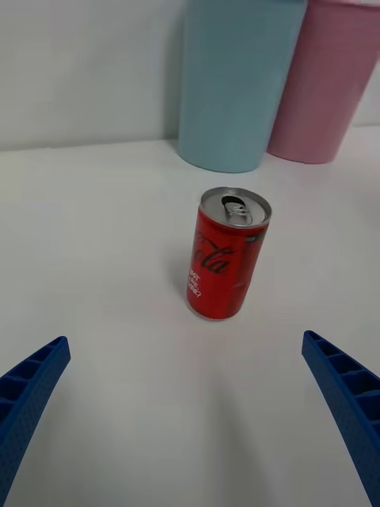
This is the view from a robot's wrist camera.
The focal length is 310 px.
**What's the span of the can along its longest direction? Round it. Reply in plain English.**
Around 4 inches long.

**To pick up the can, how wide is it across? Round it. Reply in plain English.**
Looks like 2 inches.

